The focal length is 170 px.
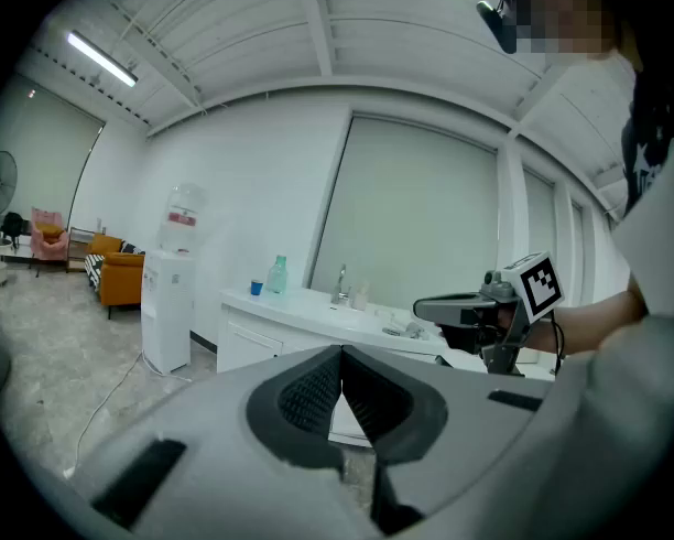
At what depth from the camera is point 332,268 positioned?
1.275 metres

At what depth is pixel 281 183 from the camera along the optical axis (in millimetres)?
1216

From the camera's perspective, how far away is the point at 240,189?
127.2 cm

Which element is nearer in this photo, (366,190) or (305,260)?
(305,260)

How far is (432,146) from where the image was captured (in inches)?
48.48

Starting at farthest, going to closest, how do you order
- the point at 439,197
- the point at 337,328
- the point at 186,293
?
1. the point at 439,197
2. the point at 186,293
3. the point at 337,328

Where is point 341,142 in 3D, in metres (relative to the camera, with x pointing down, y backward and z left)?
(-1.138, -1.261, -0.040)

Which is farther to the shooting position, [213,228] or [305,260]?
[213,228]

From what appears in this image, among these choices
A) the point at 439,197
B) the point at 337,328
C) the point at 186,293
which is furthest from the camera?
the point at 439,197

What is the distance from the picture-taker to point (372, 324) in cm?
78.0

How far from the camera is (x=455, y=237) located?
118.9cm

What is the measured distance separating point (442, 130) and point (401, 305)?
1.803 metres

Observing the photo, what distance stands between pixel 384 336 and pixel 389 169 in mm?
1337

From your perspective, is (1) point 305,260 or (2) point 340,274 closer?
(2) point 340,274

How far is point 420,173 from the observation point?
123.7cm

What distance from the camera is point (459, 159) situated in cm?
119.6

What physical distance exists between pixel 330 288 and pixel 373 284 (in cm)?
32.9

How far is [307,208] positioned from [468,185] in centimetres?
146.2

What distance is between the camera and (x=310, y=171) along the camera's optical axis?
1.189 meters

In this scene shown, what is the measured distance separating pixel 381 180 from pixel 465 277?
1.074 m

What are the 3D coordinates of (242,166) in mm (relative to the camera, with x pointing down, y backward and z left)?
(-959, -1285, 888)

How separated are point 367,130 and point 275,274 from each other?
1571 millimetres

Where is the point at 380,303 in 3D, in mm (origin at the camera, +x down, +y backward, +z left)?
(258, -1232, -331)
